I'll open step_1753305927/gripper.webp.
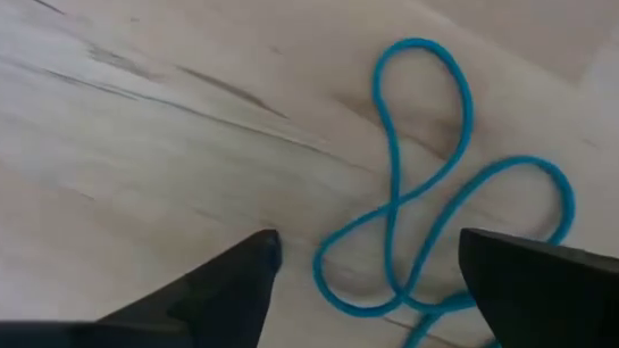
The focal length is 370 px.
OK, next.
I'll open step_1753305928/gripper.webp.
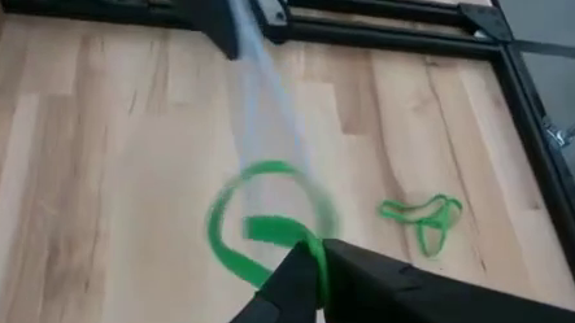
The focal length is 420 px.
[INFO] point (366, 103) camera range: 47.6 centimeters
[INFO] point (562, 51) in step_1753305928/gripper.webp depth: 191.1 centimeters
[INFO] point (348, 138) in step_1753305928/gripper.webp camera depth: 44.5 centimeters
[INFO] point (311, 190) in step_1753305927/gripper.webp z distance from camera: 10.8 centimeters
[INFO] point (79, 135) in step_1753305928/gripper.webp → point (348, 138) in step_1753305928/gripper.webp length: 26.1 centimeters
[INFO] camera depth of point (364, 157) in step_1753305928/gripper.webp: 43.8 centimeters
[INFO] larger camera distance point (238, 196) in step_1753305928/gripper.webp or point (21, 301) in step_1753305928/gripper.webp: point (238, 196) in step_1753305928/gripper.webp
